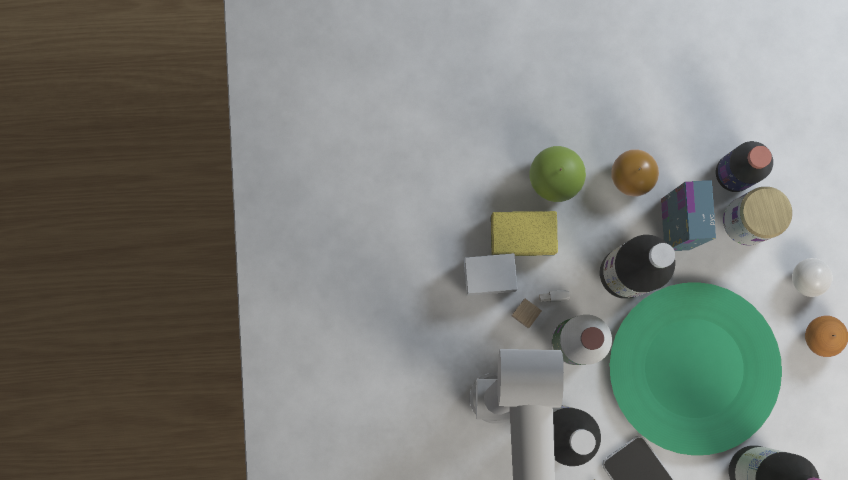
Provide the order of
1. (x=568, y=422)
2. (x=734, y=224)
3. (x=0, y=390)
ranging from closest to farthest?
1. (x=568, y=422)
2. (x=734, y=224)
3. (x=0, y=390)

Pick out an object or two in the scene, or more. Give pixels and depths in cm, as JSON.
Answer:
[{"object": "bottle", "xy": [582, 340], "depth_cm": 166.1}]

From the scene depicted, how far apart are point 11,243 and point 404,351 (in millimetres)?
1203

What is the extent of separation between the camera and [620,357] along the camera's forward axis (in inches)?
73.03

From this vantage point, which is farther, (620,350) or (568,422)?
(620,350)

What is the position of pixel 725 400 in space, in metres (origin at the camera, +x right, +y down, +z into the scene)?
(0.442, 0.236, 1.858)

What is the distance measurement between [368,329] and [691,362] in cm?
47.8

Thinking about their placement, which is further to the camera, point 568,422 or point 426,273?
point 426,273

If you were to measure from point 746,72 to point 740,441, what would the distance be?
55.1cm

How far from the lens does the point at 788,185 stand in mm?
1894

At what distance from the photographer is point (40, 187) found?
271.6cm

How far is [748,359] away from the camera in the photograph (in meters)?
1.861

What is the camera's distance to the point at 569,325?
5.644 feet

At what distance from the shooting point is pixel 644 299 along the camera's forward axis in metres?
1.862

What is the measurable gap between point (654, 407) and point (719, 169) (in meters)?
0.364

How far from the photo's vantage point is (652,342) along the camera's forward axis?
1866 mm

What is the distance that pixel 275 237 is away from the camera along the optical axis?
1886 mm

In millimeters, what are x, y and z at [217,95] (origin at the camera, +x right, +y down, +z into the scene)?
(-446, -312, 2736)
